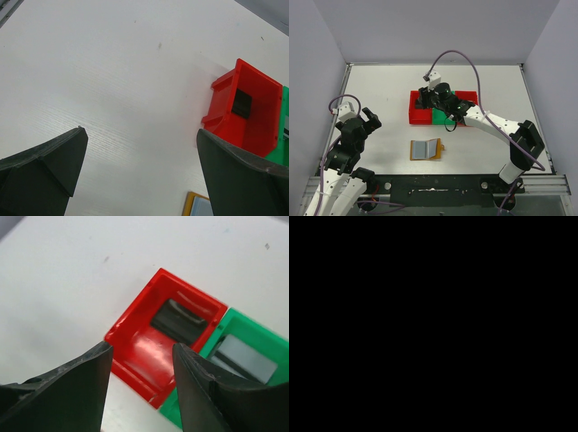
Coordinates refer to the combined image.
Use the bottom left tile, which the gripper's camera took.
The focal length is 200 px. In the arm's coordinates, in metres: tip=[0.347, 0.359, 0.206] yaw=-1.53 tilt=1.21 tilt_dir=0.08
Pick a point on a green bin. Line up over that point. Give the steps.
Green bin: pixel (271, 337)
Spot straight below the gripper: (155, 371)
Error right in the image ≈ 0.157 m
Error up in the image ≈ 0.035 m
Image right, in the arm's axes = (cos(yaw), sin(yaw)) = (cos(-1.53), sin(-1.53)) = (0.041, -0.999)
Image up, in the arm's axes = (-sin(yaw), cos(yaw)) = (0.999, 0.041)
Move = error right × image right + error up × image up = 0.157 × (0.041, -0.999) + 0.035 × (0.999, 0.041) = (0.041, -0.155) m
Goal = tip + move = (0.347, 0.359) + (0.041, -0.155) = (0.388, 0.204) m
Distance to move = √(0.041² + (-0.155)²) = 0.160 m
Lined up to begin with (within 0.02 m)? 0.160 ≥ 0.02, so no
